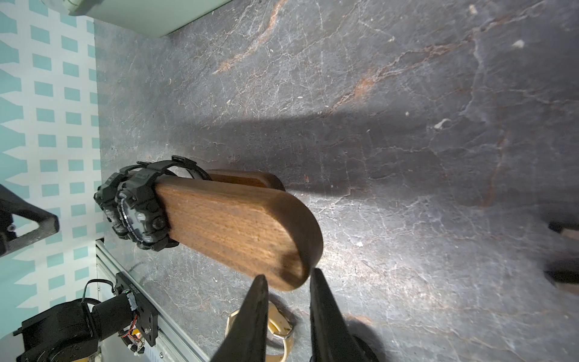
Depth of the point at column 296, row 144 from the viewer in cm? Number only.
19.0

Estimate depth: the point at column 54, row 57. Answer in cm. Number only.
52.6

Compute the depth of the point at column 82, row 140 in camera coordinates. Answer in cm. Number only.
58.3

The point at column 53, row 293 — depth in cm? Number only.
56.3

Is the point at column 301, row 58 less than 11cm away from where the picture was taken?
No

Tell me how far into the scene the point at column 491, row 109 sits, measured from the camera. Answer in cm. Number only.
11.5

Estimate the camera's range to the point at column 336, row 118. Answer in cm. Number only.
16.6

